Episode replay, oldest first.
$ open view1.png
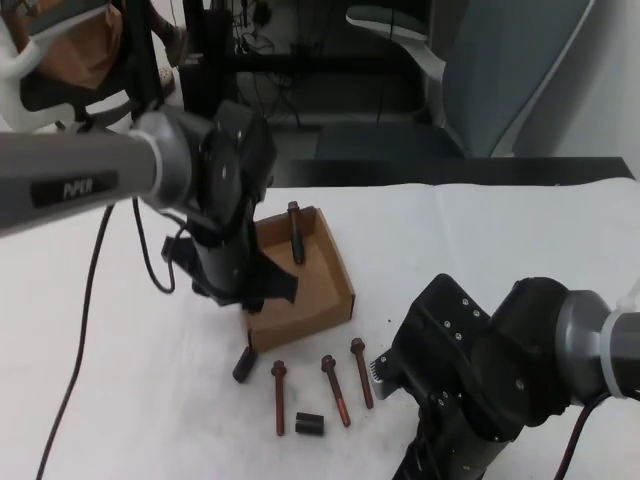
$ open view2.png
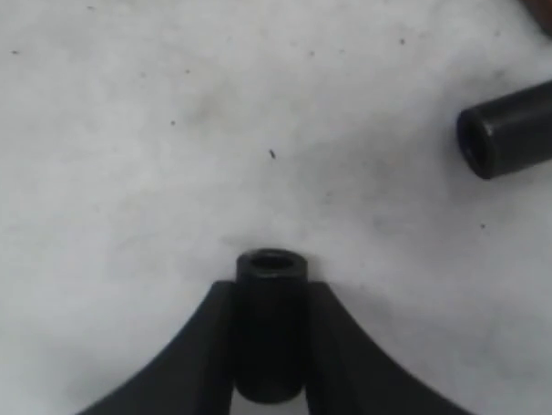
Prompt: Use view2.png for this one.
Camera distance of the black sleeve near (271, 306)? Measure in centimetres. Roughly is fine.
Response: Measured from the camera, the black sleeve near (271, 306) is 10 cm away.

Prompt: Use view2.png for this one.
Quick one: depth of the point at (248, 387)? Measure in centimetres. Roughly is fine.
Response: The camera sees the point at (248, 387) at a depth of 11 cm.

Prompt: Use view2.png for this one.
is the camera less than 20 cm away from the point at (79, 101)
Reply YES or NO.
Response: YES

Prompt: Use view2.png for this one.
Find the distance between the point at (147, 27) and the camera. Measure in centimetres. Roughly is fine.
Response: Relative to the camera, the point at (147, 27) sits at a depth of 11 cm.

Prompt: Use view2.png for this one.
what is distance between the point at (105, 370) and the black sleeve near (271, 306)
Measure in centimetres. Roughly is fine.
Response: Taking depth into account, the point at (105, 370) and the black sleeve near (271, 306) are 5 cm apart.

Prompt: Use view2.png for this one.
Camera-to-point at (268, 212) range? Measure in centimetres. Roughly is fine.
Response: From where the picture was taken, the point at (268, 212) is about 12 cm away.

